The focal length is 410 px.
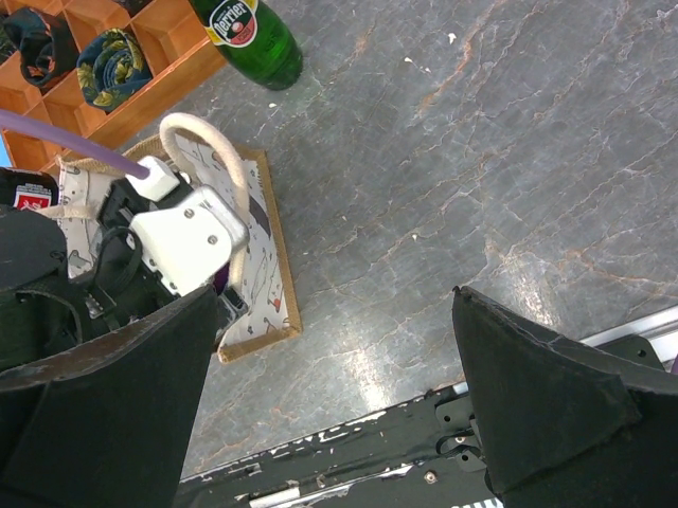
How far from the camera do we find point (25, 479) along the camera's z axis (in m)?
0.062

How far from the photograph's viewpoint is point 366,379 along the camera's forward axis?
443mm

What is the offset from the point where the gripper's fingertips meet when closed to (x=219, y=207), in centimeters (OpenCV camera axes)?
(-6.8, -4.5, 9.3)

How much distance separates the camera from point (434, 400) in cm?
41.9

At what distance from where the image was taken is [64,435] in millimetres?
66

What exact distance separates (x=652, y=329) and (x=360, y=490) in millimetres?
324

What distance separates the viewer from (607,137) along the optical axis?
0.372 metres

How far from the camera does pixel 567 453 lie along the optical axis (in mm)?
76

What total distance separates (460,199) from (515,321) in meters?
0.324

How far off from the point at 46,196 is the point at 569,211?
53.2 cm

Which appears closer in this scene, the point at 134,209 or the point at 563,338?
the point at 563,338

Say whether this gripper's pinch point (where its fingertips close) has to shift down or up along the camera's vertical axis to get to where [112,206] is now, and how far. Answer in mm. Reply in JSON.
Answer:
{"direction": "up", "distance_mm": 51}

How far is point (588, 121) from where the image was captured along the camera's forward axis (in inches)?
14.85

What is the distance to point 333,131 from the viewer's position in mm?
458

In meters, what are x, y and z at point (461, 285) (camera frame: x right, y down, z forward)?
(0.122, 0.030, 0.413)

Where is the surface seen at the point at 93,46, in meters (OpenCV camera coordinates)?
(-0.296, -0.253, 0.495)

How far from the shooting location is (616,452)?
6.4cm

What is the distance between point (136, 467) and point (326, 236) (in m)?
0.377

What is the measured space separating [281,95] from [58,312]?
356 millimetres

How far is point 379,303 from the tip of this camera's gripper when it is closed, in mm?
295

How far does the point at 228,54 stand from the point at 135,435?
0.388 metres

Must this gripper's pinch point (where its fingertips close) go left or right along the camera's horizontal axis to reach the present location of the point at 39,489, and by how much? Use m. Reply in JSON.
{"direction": "left", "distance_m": 0.046}

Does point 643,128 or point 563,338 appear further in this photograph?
point 643,128

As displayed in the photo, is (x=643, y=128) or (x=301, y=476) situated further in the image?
(x=301, y=476)

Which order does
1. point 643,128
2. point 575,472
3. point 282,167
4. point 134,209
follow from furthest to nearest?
point 282,167, point 643,128, point 134,209, point 575,472

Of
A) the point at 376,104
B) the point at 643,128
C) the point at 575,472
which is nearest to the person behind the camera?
the point at 575,472

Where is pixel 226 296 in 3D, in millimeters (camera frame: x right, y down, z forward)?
(-77, 28, 283)
